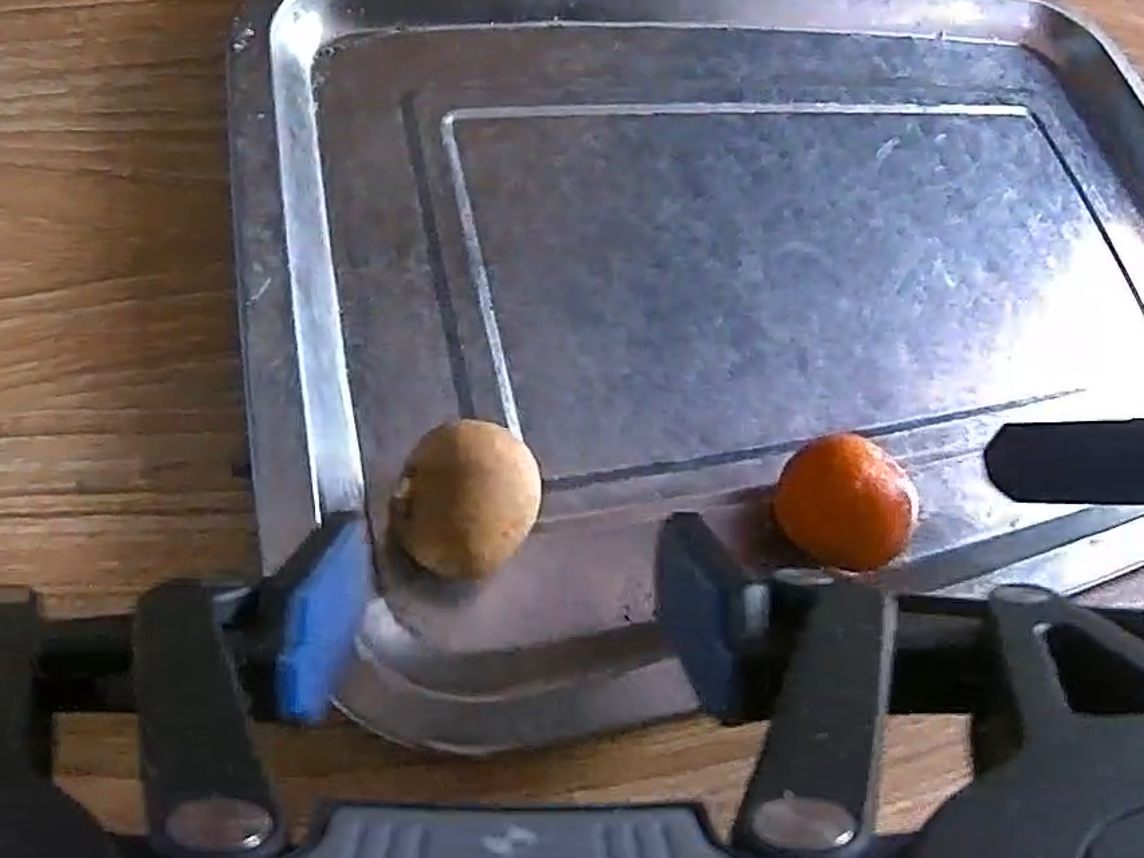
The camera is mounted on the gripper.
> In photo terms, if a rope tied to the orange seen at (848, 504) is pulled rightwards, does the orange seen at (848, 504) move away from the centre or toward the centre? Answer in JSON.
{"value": "away from the centre"}
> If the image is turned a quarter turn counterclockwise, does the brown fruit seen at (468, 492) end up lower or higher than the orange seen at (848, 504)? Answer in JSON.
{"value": "lower"}
